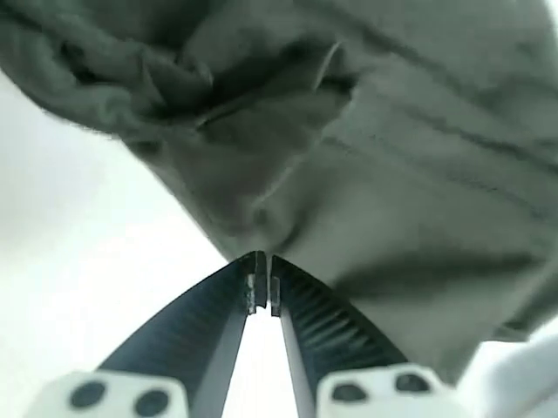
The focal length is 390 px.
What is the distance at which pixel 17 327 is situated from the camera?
0.517ft

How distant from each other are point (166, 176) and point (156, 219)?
18 millimetres

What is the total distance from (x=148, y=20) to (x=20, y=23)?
1.47 inches

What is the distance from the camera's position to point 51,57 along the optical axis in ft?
0.391

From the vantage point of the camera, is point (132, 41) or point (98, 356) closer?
point (132, 41)

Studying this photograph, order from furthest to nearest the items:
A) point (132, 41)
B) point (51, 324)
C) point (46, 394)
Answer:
point (51, 324) → point (132, 41) → point (46, 394)

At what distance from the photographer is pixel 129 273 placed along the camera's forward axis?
151mm

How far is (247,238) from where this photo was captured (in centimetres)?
14.4

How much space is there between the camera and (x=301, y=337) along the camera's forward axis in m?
0.093

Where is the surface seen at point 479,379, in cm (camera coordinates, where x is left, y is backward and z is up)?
(-8.5, -17.5, -7.6)

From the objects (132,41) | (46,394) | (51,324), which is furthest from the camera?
(51,324)

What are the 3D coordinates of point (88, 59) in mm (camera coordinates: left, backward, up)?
(62, -123, 47)

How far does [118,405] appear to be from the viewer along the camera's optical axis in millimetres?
68

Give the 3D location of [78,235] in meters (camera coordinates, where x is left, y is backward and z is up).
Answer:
(0.077, -0.145, -0.010)

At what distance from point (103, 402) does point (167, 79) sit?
9.4 cm

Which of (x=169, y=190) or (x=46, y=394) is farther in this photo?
(x=169, y=190)

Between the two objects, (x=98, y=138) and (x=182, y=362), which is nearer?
(x=182, y=362)

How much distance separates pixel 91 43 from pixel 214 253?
0.080 m

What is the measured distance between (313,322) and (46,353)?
127 millimetres

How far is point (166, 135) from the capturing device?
13.0cm

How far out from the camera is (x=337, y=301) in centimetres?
10.7

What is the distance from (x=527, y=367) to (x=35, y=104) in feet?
0.720

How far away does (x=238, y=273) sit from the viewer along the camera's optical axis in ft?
0.399
